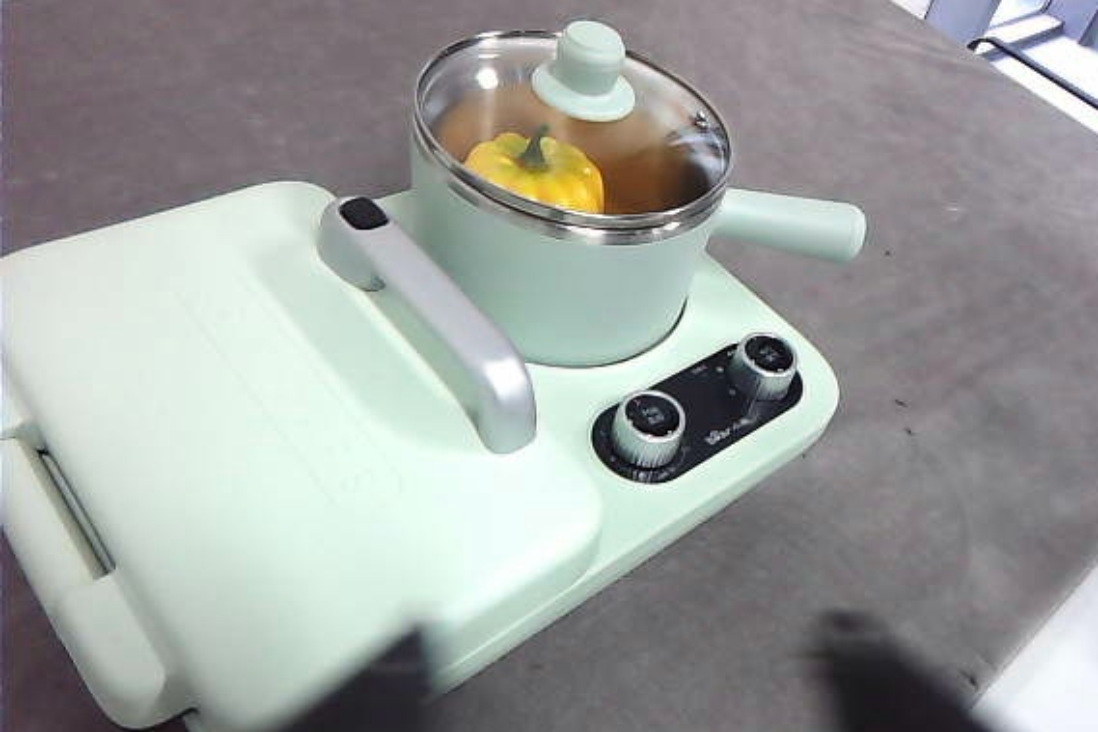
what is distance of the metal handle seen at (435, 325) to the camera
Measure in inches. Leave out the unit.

13.8

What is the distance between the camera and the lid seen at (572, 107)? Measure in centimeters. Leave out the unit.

39.7

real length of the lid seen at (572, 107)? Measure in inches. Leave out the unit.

6.0

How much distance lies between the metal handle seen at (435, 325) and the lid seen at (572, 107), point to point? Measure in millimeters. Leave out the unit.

126

